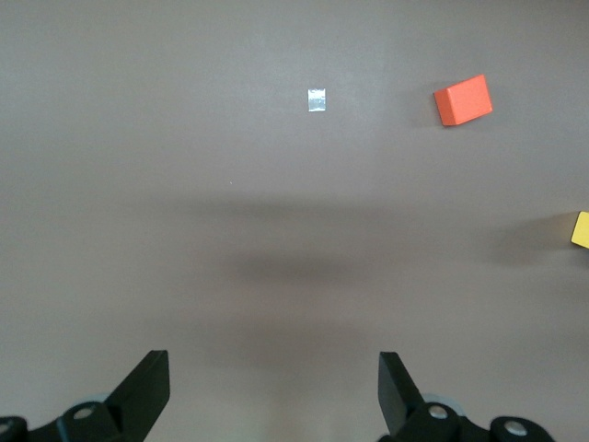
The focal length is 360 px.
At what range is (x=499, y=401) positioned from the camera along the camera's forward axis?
2.035ft

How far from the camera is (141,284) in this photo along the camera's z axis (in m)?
0.575

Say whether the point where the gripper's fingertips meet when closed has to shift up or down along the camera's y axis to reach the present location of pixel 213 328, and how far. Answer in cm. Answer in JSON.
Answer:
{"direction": "down", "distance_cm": 11.0}

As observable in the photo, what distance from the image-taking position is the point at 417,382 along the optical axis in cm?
61.2

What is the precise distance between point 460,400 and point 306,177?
475mm

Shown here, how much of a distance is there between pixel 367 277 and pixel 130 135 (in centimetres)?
41.6

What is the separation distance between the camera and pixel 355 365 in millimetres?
607

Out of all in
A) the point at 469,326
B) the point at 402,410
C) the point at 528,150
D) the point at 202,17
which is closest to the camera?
the point at 402,410

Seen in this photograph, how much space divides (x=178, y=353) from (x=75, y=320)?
0.591 ft

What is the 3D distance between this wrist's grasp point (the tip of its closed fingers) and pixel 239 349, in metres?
0.471

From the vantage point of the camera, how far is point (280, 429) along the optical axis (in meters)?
0.647

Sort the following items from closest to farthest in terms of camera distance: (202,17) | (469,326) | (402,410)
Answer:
(402,410) < (202,17) < (469,326)

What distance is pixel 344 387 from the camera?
0.619 m

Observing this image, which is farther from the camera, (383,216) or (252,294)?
(252,294)

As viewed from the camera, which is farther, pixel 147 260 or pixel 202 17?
pixel 147 260

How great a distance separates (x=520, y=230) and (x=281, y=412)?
0.504 m

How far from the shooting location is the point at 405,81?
0.489 metres

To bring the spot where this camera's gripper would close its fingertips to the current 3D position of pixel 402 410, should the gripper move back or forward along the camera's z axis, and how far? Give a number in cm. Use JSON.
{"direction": "back", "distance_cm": 4.9}

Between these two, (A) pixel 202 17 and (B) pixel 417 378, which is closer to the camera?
(A) pixel 202 17

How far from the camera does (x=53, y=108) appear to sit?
19.90 inches

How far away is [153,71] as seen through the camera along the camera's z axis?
49.1 centimetres

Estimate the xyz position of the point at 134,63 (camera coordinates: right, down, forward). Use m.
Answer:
(-0.224, -0.223, 0.488)

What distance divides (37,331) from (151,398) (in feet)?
2.037

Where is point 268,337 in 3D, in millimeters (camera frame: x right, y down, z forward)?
(-49, 188, 596)

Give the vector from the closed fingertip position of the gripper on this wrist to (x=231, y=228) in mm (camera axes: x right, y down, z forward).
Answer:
(-91, -56, 384)

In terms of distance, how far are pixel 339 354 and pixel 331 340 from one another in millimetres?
30

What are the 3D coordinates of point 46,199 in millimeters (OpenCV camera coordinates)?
(-384, -39, 541)
